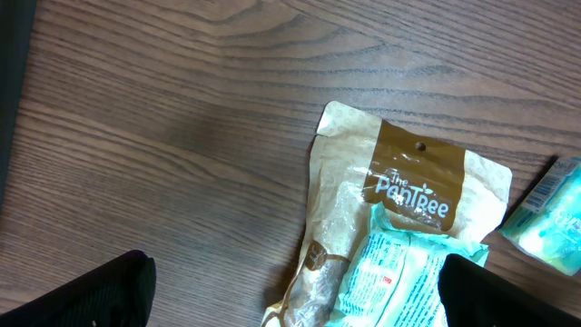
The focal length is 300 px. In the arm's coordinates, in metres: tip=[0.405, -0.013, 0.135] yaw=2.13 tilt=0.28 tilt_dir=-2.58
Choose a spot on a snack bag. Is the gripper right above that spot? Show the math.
Snack bag: at (440, 187)
Spot straight below the gripper: (290, 176)
Gap right in the picture ≈ 0.108 m
Gap up in the picture ≈ -0.001 m
Picture right, in the arm's axes = (cos(yaw), sin(yaw)) = (cos(2.13), sin(2.13)) = (-0.531, 0.848)
Picture up, in the arm's axes = (-sin(yaw), cos(yaw)) = (-0.848, -0.531)
Move = gap right × picture right + gap up × picture up = 0.108 × (-0.531, 0.848) + (-0.001) × (-0.848, -0.531) = (-0.057, 0.092) m
Target = tip + move = (0.405, -0.013) + (-0.057, 0.092) = (0.348, 0.079) m
Length of the move = √((-0.057)² + 0.092²) = 0.108 m
Lined up (within 0.02 m)? 0.108 ≥ 0.02, so no
